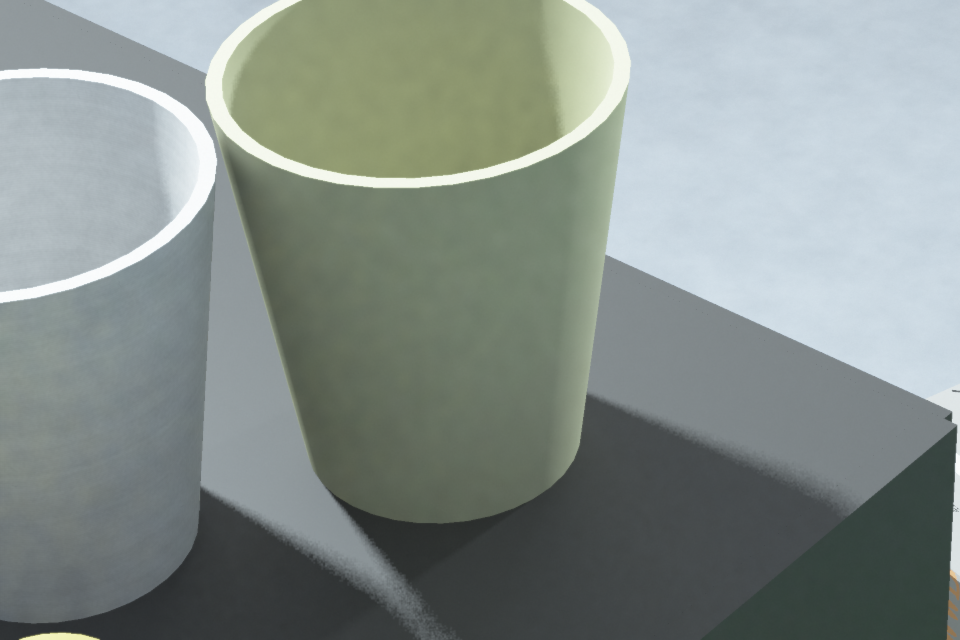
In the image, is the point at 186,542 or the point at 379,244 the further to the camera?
the point at 186,542

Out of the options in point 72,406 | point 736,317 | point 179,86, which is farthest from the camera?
point 179,86

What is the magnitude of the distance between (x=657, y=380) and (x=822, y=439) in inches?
1.51

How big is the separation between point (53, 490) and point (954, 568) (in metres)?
0.241

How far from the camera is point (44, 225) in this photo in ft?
1.959

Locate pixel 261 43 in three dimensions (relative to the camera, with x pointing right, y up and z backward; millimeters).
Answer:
(-41, 53, -589)

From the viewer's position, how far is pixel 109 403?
0.547m

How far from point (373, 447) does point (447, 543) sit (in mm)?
24

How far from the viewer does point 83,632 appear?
0.577m

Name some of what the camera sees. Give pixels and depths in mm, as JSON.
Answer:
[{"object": "cup", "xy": [436, 272], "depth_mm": 553}]

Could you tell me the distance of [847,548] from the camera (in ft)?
1.960

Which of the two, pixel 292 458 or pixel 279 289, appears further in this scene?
pixel 292 458

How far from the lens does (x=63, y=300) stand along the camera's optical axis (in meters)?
0.527

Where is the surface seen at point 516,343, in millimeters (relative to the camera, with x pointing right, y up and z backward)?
(7, -4, -571)

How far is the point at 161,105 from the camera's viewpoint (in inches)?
22.53

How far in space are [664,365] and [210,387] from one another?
0.306 feet

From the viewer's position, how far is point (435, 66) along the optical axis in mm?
609

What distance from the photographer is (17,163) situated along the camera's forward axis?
0.591 metres
